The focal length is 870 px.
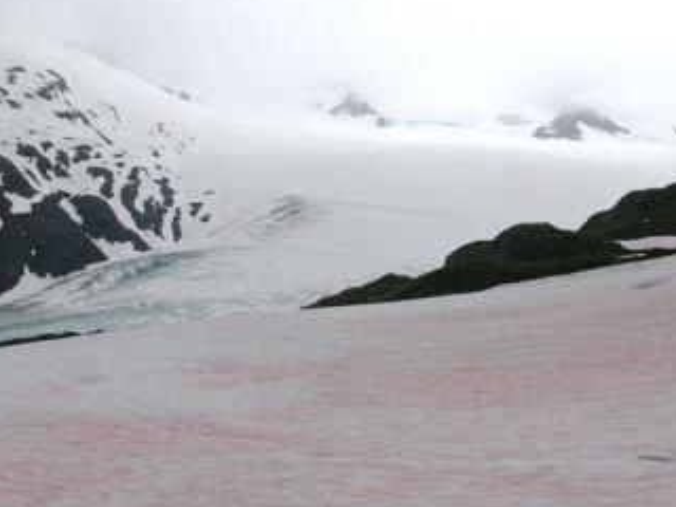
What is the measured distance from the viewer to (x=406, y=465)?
13.2 m

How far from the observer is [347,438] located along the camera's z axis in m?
16.0

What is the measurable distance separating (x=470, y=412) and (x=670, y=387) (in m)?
4.46

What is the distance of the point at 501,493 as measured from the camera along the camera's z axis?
1096 cm

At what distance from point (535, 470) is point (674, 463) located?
1.86 m

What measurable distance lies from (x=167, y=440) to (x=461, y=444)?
18.4ft

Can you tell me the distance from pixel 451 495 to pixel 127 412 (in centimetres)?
1095

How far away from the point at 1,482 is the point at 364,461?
18.7 ft

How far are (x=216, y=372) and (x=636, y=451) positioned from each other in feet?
55.0

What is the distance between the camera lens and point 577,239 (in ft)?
258

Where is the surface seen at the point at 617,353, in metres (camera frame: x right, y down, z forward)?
(8.06, 2.91, 24.99)

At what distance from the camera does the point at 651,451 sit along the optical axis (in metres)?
12.6

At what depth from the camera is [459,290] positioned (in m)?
59.7

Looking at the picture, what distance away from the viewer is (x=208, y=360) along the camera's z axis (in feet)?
97.8

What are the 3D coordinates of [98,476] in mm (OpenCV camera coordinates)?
(-3787, 3530, 13594)

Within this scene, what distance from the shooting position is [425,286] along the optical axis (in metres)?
62.2

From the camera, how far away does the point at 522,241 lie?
80.0 metres

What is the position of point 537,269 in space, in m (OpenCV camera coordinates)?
(13.57, 1.14, 59.28)
